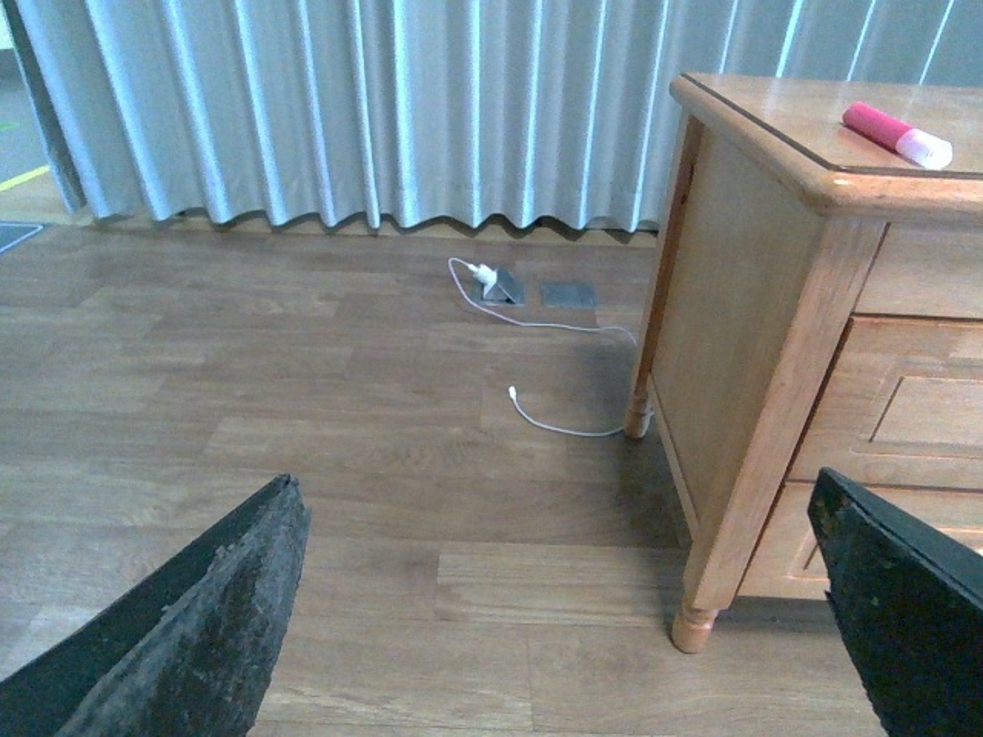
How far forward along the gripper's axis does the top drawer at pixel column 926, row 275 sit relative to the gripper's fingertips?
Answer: 29.4 cm
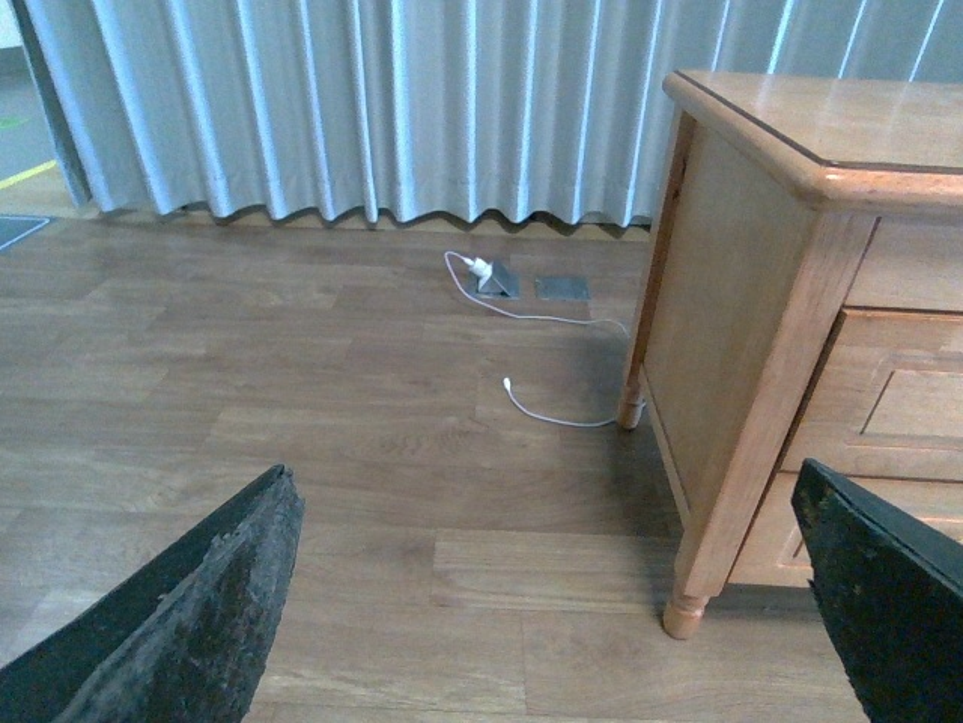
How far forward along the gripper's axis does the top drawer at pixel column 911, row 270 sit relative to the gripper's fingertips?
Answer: 29.3 cm
